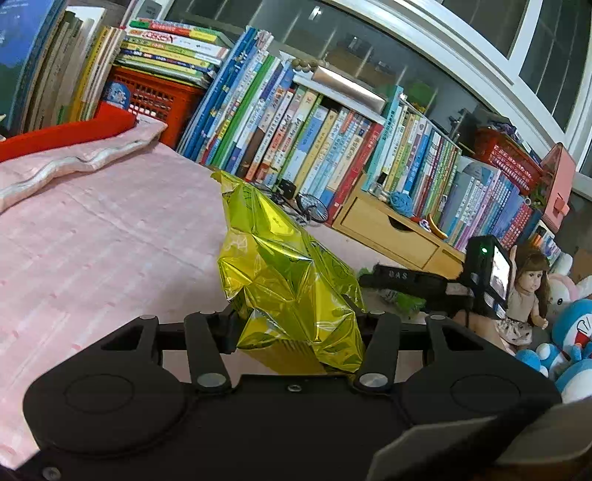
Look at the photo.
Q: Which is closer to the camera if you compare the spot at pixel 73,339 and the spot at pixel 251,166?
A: spot at pixel 73,339
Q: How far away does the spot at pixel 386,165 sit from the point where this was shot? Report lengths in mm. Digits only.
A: 575
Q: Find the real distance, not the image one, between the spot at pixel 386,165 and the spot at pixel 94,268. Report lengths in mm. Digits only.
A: 566
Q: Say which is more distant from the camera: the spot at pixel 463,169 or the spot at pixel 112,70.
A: spot at pixel 463,169
